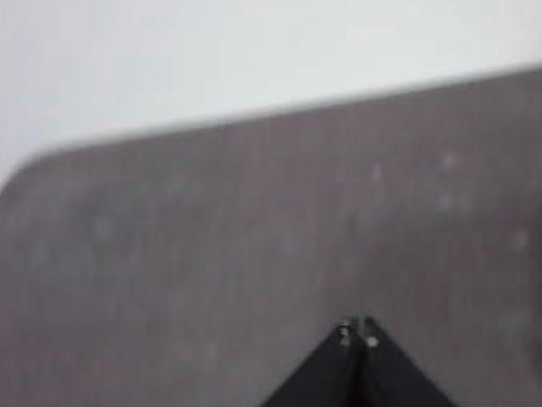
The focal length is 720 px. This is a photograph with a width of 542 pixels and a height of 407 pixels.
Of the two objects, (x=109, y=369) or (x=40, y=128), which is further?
(x=40, y=128)

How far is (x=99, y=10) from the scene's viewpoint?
74.5 centimetres

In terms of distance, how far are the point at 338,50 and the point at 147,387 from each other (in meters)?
0.452

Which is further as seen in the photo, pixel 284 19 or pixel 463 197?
pixel 284 19

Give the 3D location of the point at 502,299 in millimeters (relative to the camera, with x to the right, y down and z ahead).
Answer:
(143, 60, 436)

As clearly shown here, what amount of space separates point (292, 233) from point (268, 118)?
245 millimetres

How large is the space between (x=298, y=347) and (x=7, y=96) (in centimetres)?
48.7

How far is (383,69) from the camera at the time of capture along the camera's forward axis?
0.783m

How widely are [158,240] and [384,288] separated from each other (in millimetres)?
203

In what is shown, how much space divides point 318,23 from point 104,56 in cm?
22.1

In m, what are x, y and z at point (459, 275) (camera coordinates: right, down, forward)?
(0.124, 0.048, 0.467)

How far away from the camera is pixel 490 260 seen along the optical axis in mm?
472

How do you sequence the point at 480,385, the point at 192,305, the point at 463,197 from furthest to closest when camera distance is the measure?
the point at 463,197 → the point at 192,305 → the point at 480,385

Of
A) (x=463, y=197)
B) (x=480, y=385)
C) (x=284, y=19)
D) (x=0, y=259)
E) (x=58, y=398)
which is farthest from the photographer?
(x=284, y=19)

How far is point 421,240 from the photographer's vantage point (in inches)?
20.10

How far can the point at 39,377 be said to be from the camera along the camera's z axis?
1.543 feet

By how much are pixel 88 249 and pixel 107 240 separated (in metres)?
0.017

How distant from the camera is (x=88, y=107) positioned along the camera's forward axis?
790 mm

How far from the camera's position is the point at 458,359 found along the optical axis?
1.310 feet

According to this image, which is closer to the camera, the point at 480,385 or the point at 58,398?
the point at 480,385

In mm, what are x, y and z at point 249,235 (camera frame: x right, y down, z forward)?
(-16, 25, 567)

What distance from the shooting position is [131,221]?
2.061ft

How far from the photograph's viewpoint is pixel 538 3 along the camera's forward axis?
2.464 ft
